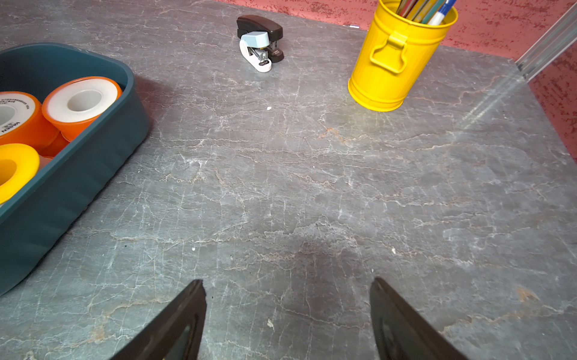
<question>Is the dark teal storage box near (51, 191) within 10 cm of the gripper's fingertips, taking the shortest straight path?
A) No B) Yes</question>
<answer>A</answer>
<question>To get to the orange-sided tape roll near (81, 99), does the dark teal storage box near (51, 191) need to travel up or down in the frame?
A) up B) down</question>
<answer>A</answer>
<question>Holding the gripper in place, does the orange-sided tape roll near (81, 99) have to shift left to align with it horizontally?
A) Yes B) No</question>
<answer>B</answer>
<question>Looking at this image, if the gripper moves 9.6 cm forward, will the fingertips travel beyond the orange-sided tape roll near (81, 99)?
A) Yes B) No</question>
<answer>B</answer>
